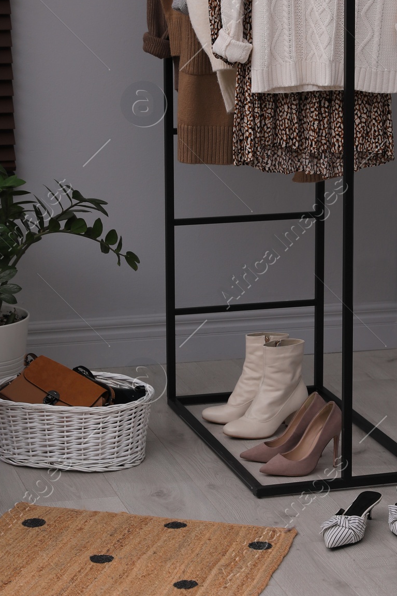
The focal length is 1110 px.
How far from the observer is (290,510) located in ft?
8.50

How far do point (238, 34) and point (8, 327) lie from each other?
3.69 ft

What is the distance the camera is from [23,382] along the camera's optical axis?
9.65 feet

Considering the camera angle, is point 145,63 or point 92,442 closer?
point 92,442

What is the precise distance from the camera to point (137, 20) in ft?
11.4

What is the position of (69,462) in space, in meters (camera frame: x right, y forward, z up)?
(-0.32, 2.83, -0.41)

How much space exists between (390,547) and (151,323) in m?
1.49

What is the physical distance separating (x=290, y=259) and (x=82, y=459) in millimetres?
1232

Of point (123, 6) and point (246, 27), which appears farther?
point (123, 6)

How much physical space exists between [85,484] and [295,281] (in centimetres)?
129

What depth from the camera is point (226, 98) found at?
266 cm

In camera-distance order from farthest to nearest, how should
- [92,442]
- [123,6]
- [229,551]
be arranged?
1. [123,6]
2. [92,442]
3. [229,551]

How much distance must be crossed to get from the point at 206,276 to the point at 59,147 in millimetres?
643

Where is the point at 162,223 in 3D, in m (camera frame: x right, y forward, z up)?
(-0.12, 3.62, 0.24)

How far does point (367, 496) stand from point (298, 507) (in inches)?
6.8

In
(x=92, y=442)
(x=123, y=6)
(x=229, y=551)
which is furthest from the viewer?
(x=123, y=6)

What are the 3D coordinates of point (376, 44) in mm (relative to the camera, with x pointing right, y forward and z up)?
(417, 2559, 595)

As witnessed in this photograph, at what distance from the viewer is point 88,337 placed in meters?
3.66

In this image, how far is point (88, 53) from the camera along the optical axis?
3.48 meters

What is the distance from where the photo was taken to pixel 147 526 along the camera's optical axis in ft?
8.23

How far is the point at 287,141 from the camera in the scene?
2.62 meters

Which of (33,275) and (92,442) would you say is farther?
(33,275)

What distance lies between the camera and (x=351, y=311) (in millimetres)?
2629
